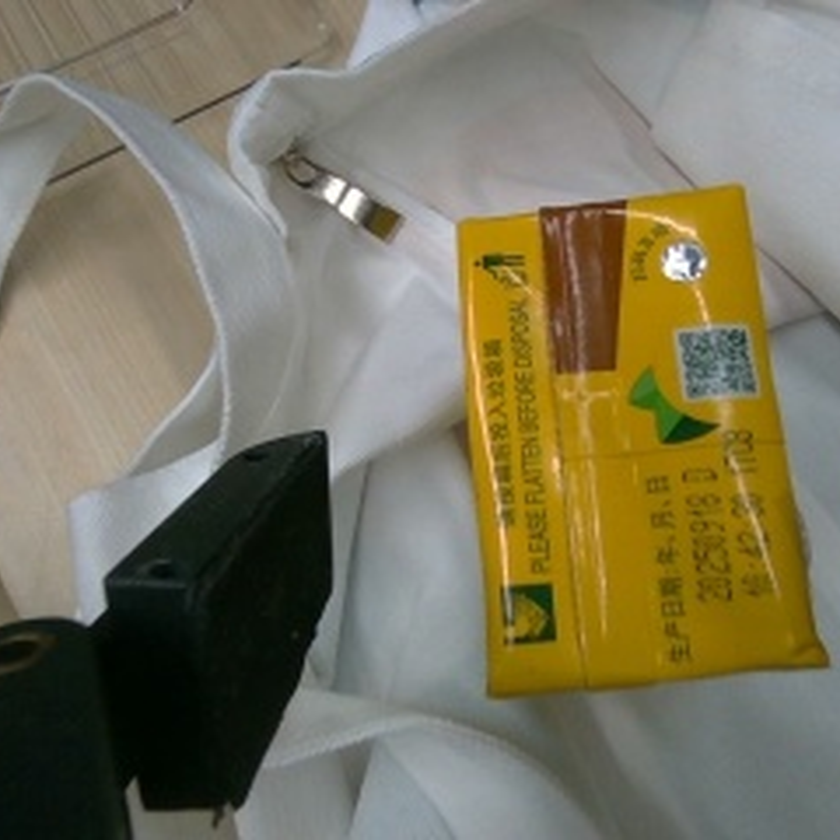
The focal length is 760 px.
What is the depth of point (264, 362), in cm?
15.4
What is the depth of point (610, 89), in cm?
21.8
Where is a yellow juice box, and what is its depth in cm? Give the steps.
Pixel: (642, 551)
Endpoints: (610, 205), (657, 679)
Size in pixels = √((657 - 610)² + (679 - 205)²) = 476 px
True size ≈ 6.1 cm
Distance from the camera = focal length × true size / size in pixels = 760 × 6.1 / 476 = 9.7 cm
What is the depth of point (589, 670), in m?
0.088
